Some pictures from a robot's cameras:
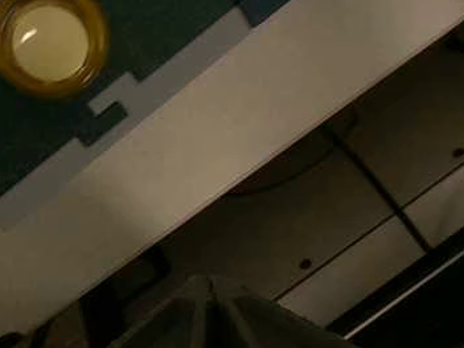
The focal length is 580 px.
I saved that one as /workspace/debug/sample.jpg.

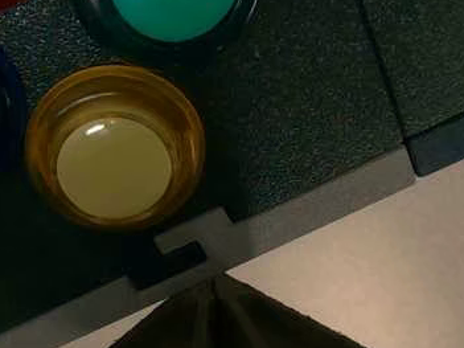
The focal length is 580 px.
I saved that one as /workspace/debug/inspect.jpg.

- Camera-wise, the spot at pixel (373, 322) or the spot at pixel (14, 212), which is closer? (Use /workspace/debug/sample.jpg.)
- The spot at pixel (14, 212)
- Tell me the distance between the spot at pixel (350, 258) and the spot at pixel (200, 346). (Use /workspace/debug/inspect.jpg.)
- Around 15.3 cm
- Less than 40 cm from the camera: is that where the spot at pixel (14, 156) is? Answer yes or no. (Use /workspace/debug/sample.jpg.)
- Yes
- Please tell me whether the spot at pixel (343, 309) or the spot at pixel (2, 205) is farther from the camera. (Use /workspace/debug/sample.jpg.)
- The spot at pixel (343, 309)
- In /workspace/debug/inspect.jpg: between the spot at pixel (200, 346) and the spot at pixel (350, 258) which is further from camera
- The spot at pixel (350, 258)
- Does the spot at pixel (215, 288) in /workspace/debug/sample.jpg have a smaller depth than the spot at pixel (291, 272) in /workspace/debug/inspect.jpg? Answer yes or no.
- Yes
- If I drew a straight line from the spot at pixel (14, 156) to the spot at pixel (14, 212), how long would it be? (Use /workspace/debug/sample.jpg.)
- Around 1.9 cm
